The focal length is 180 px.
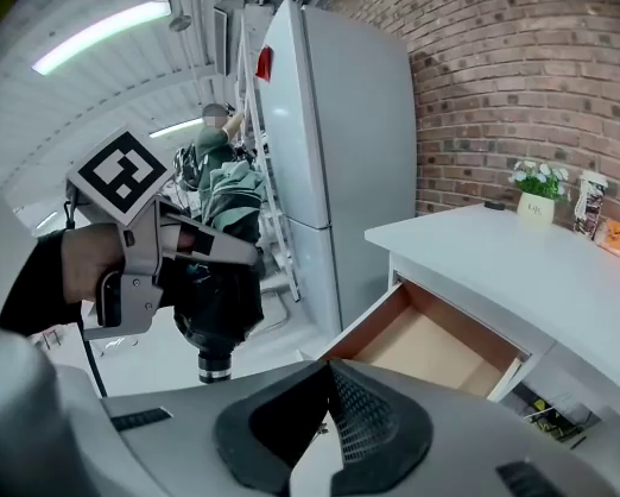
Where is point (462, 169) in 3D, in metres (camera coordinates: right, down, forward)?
(0.609, -0.347, 0.562)

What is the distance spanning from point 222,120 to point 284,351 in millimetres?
1749

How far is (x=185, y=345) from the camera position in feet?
3.654

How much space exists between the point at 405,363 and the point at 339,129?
2.272 ft

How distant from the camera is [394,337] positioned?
1.221ft

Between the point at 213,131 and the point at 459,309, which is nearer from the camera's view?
the point at 459,309

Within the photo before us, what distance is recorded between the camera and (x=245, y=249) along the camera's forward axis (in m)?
0.191

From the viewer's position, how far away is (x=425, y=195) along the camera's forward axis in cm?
77.1

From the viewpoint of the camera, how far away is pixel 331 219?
2.056 feet

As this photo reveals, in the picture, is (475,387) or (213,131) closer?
(475,387)

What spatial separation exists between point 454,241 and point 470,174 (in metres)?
0.562

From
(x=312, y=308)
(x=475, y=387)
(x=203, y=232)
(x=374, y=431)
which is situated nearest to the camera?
(x=374, y=431)

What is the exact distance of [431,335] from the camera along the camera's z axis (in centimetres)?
32.1

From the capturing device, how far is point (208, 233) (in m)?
0.159

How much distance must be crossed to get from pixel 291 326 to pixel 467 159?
51.01 inches

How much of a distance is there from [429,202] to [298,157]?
64.4 cm

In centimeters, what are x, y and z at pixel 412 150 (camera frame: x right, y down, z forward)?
(44.0, -44.8, 67.8)

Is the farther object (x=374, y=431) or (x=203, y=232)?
(x=203, y=232)

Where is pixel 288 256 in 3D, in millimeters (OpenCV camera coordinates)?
(-149, 51, 1208)

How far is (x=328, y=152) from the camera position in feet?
1.799

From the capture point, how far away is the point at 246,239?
215 millimetres

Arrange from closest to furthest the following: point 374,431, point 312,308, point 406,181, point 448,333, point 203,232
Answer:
point 374,431
point 203,232
point 448,333
point 406,181
point 312,308

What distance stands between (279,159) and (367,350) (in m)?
0.823
